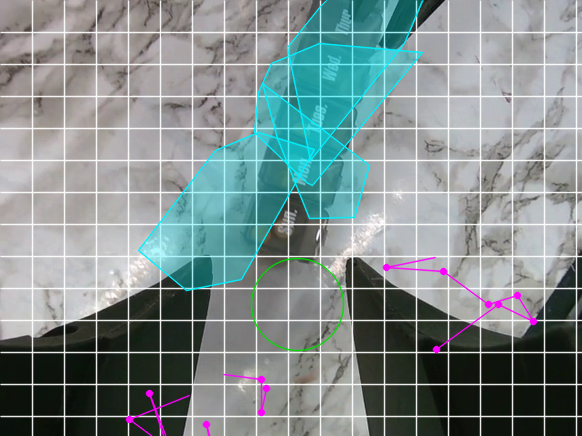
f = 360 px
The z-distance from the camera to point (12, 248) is 0.17 meters.
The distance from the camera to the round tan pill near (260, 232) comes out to 0.17 meters.
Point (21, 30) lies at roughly 0.17 meters from the camera.
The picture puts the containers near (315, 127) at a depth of 0.18 meters.
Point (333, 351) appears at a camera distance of 0.19 meters.
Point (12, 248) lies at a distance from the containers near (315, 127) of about 0.16 meters.
